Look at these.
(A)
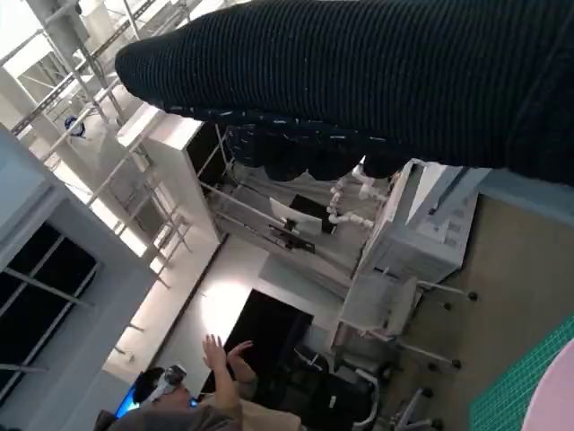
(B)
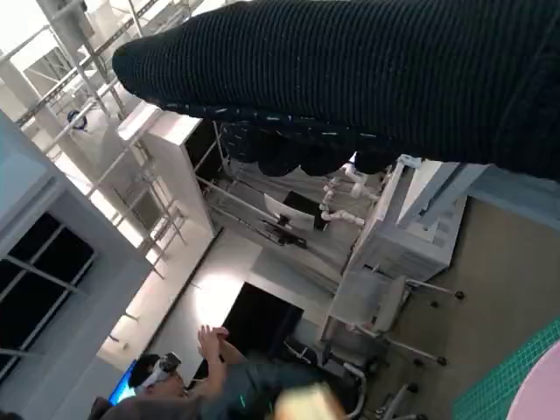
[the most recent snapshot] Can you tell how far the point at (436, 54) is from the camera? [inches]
2.4 inches

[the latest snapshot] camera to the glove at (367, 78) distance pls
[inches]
2.6 inches

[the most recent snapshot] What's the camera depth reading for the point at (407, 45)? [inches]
2.5 inches

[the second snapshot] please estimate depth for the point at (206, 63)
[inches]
3.1 inches

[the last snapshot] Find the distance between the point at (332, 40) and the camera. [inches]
2.7 inches

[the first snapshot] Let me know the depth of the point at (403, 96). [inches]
2.5 inches

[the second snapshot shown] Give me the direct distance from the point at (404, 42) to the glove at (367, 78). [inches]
0.3 inches

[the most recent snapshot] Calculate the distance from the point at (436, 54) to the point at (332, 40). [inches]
0.8 inches

